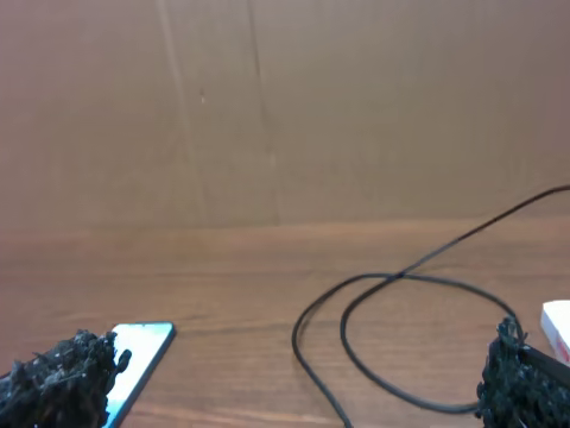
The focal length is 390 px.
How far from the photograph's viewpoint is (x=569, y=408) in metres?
0.065

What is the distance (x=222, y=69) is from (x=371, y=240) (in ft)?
1.129

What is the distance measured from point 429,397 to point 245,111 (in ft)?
1.545

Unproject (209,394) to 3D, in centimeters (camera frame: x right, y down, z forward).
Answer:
(-6.6, 15.9, 34.3)

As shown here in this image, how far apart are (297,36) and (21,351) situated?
1.722ft

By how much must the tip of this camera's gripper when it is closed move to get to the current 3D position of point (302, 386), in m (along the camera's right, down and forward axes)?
(0.011, 0.116, 0.241)

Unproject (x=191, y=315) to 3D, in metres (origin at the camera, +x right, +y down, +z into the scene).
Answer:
(-0.108, 0.118, 0.454)

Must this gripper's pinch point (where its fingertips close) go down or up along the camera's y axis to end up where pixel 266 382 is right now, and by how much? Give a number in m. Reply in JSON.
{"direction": "down", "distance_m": 0.116}

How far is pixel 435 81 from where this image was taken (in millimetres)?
530

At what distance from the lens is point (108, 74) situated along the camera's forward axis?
0.640m

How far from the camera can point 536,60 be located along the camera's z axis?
19.33 inches

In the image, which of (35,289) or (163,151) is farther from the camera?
(163,151)

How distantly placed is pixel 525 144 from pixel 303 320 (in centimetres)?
40.6

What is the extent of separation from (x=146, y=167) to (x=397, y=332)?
1.682 ft

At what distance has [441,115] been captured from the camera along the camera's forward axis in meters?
0.546

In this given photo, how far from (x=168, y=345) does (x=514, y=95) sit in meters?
0.542

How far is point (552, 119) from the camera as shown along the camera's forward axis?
513mm

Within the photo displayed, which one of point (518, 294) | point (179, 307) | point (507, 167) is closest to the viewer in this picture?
point (518, 294)

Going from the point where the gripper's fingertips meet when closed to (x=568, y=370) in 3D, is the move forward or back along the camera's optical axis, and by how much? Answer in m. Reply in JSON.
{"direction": "back", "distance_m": 0.024}

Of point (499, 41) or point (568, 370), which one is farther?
point (499, 41)

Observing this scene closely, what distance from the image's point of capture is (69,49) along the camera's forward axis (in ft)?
2.096

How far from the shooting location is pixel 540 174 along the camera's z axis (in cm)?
54.4

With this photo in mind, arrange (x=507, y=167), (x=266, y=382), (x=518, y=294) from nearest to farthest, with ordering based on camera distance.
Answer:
(x=266, y=382), (x=518, y=294), (x=507, y=167)

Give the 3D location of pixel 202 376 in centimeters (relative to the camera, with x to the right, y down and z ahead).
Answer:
(-7.7, 15.1, 36.4)

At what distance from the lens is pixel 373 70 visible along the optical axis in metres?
0.544

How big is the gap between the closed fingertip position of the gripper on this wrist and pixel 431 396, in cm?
26.4

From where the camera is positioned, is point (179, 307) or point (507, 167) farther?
point (507, 167)
